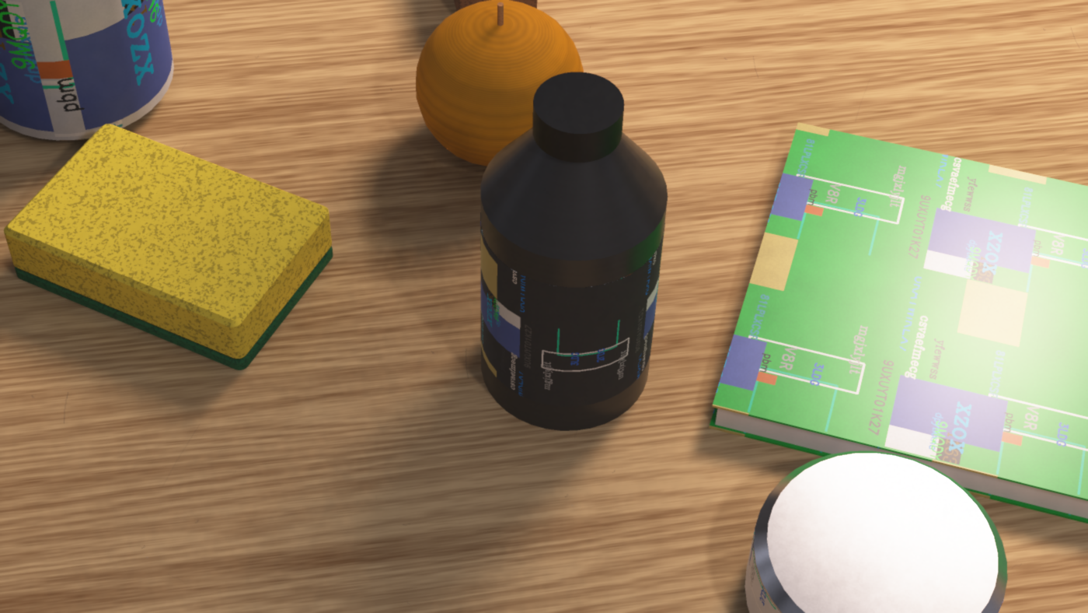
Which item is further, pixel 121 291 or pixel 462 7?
pixel 462 7

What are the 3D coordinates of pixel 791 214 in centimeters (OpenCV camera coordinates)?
(10.1, -3.7, 72.4)

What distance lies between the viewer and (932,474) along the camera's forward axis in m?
0.614

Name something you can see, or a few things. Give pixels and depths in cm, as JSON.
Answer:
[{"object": "sponge", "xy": [172, 245], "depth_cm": 68.4}]

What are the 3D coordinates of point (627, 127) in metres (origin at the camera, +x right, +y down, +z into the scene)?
(0.036, -0.078, 0.775)

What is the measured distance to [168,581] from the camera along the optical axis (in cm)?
62.0

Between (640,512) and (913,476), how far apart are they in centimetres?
9.8

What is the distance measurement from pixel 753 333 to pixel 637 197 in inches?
4.19

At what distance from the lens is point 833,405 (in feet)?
2.164

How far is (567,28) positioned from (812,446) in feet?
0.834

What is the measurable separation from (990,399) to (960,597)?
106mm

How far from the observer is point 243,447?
0.658 metres

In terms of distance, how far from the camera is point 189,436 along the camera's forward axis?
661 mm

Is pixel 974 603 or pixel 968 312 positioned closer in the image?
pixel 974 603

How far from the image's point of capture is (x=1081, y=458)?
2.121ft

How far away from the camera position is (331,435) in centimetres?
66.3

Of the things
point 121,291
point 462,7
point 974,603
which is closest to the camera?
point 974,603

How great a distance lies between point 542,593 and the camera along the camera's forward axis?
0.620 metres
